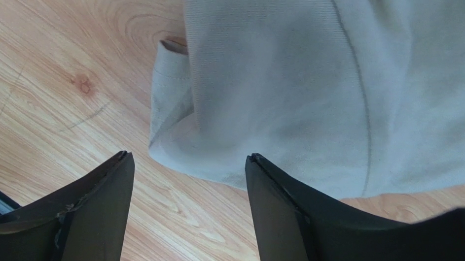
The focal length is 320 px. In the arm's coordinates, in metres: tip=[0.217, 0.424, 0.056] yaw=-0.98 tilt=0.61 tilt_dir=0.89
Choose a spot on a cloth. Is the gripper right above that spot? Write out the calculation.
Cloth: pixel (338, 78)
Where the gripper would land: (196, 140)
Error right in the picture: about 0.068 m
Error up in the picture: about 0.035 m
Picture right, in the arm's axes = (cos(yaw), sin(yaw)) = (cos(-0.98), sin(-0.98)) = (0.557, -0.830)
Picture up, in the arm's axes = (-sin(yaw), cos(yaw)) = (0.830, 0.557)
Move = error right * picture right + error up * picture up = 0.068 * (0.557, -0.830) + 0.035 * (0.830, 0.557) = (0.067, -0.037) m
New position = tip + move = (0.217, 0.424) + (0.067, -0.037) = (0.284, 0.387) m
Distance to move = sqrt(0.067^2 + (-0.037)^2) = 0.077 m
Lined up (within 0.02 m)? 0.077 >= 0.02, so no
